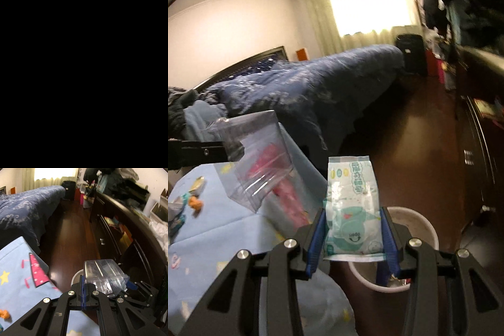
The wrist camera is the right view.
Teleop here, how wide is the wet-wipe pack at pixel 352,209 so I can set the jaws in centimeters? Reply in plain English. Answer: The wet-wipe pack at pixel 352,209 is approximately 4.0 cm in width.
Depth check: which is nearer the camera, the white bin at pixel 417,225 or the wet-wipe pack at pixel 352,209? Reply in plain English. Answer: In this photo, of the white bin at pixel 417,225 and the wet-wipe pack at pixel 352,209, the one closer to the camera is the wet-wipe pack.
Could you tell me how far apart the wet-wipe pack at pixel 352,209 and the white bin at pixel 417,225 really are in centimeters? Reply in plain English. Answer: The actual distance between the wet-wipe pack at pixel 352,209 and the white bin at pixel 417,225 is close to 35.9 cm.
